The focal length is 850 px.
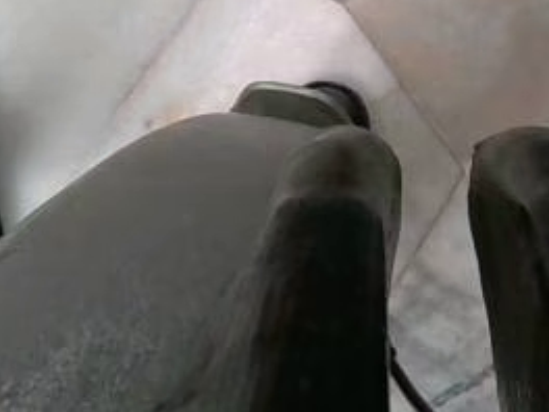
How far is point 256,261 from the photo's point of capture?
0.07 metres

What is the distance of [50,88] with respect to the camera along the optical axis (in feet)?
2.14

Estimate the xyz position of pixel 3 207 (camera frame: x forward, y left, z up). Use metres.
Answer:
(0.678, 0.206, 0.001)

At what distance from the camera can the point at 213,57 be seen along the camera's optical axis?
2.073 feet

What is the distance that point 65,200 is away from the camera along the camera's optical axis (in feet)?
0.52

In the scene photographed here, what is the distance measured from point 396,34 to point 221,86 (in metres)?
0.14

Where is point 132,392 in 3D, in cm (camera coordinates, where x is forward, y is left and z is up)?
(11.6, 1.8, -2.4)

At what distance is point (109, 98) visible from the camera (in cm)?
64.8

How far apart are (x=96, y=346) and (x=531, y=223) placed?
7.0 cm

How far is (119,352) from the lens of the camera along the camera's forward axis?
0.397 feet

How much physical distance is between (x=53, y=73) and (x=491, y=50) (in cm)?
33.1

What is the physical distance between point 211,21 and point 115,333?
0.53 metres

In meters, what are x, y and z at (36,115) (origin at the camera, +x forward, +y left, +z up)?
(0.658, 0.179, 0.070)

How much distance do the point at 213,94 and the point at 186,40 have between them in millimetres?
45

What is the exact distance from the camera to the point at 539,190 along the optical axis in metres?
0.08

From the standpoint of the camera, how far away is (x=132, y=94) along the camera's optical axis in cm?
64.6

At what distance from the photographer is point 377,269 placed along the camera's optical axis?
7.0 cm
